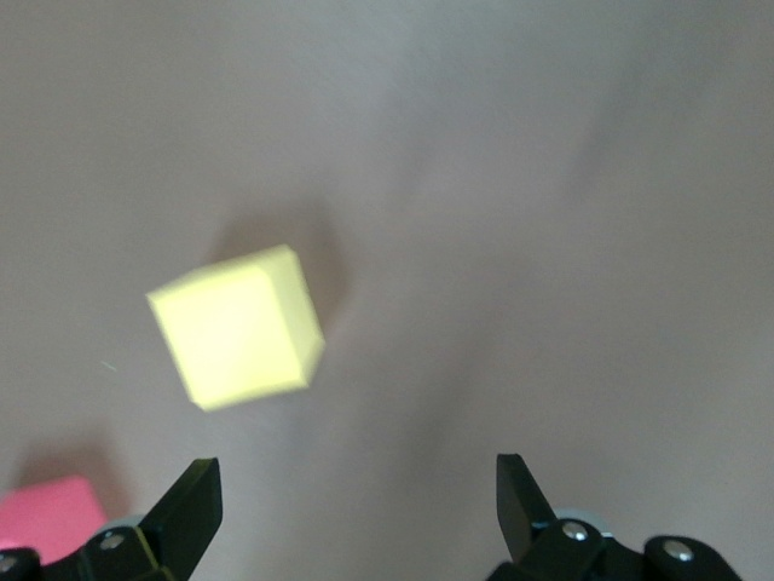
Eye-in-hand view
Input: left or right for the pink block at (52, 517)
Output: left
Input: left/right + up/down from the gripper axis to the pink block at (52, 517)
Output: left: 0.220 metres, then down: 0.113 metres
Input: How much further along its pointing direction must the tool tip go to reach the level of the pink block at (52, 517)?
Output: 0.146 metres
